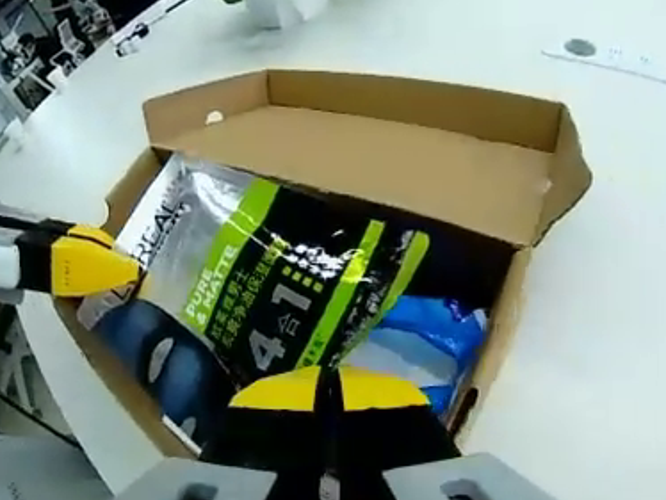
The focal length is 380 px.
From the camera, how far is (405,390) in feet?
0.306

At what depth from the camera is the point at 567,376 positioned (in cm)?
17.9

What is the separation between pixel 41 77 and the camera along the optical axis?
3.457 m

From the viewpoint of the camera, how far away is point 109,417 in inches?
10.19

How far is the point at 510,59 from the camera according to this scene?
332 millimetres

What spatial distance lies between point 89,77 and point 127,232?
1.112 metres

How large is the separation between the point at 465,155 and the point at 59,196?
2.015ft

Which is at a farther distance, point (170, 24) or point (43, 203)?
point (170, 24)

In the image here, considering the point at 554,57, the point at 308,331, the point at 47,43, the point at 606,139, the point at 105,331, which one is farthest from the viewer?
the point at 47,43

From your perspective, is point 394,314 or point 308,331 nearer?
point 308,331

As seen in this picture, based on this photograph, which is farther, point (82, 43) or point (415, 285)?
point (82, 43)

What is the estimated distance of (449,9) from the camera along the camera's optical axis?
426mm

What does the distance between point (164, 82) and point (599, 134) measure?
2.212ft

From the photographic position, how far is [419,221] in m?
0.169

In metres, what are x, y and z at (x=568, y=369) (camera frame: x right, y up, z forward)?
(0.136, -0.074, 0.180)

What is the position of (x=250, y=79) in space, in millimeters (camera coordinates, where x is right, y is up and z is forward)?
(-85, 173, 349)

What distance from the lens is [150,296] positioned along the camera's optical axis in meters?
0.172

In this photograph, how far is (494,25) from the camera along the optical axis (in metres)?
0.375

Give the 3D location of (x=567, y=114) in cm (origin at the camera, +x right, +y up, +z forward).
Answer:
(15.8, 8.5, 20.4)

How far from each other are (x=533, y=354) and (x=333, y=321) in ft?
0.449

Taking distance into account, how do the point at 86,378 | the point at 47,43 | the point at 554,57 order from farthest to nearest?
the point at 47,43, the point at 554,57, the point at 86,378

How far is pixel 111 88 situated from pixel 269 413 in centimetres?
92.3

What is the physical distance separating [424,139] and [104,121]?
647mm
